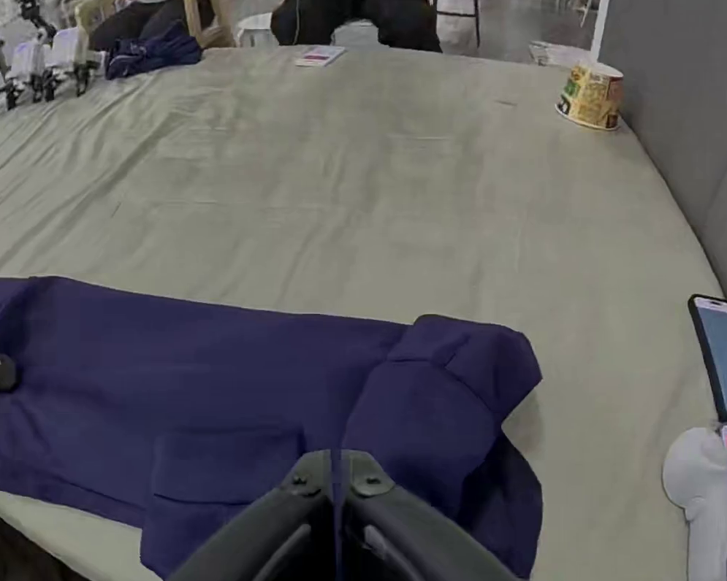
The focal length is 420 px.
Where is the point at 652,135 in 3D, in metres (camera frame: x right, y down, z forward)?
(0.518, -0.267, 0.591)

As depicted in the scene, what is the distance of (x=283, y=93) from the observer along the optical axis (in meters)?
0.726

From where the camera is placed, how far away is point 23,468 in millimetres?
246

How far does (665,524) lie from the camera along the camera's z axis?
0.236m

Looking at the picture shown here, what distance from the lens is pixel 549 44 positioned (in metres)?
2.801

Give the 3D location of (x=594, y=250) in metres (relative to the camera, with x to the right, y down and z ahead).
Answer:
(0.271, -0.044, 0.440)

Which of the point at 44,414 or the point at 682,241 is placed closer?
the point at 44,414

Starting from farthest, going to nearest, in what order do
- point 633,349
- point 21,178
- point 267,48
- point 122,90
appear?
1. point 267,48
2. point 122,90
3. point 21,178
4. point 633,349

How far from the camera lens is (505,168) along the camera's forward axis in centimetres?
54.9

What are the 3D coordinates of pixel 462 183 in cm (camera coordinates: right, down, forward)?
(12.9, -13.7, 51.8)

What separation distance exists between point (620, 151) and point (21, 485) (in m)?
0.916

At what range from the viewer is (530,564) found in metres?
0.223

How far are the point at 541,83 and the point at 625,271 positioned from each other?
0.610m

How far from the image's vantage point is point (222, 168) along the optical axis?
540mm

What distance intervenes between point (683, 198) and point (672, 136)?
4.45 inches

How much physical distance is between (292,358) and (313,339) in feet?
0.081

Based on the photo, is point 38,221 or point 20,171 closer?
point 38,221

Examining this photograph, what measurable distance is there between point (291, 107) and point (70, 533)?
26.96 inches

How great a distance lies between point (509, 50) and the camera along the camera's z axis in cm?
280.2

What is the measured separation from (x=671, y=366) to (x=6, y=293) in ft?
2.274

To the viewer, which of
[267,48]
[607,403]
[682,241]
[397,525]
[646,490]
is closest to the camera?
[397,525]

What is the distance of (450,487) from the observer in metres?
0.200

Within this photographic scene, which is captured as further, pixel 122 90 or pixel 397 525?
pixel 122 90
